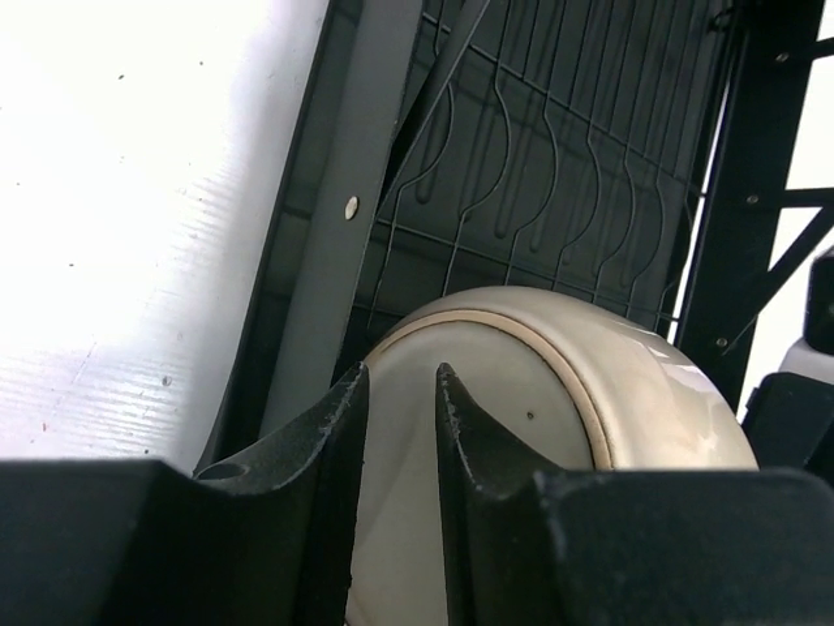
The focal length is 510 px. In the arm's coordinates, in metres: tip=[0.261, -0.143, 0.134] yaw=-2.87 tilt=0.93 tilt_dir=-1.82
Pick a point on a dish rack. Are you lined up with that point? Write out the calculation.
Dish rack: pixel (499, 142)
Going straight down, the gripper lands at: (376, 393)
Offset right in the image ~ 0.124 m
Offset up in the image ~ 0.113 m
Image right, in the arm's axes = (cos(yaw), sin(yaw)) = (cos(-2.87), sin(-2.87)) = (-0.963, -0.268)
Image up, in the arm's axes = (-sin(yaw), cos(yaw)) = (0.268, -0.963)
Move = offset right * image right + offset up * image up = 0.124 * (-0.963, -0.268) + 0.113 * (0.268, -0.963) = (-0.089, -0.142) m
Target = tip + move = (0.261, -0.143) + (-0.089, -0.142) = (0.172, -0.285) m
Length of the move = sqrt((-0.089)**2 + (-0.142)**2) = 0.168 m
Lined up (within 0.02 m)? 0.168 >= 0.02, so no
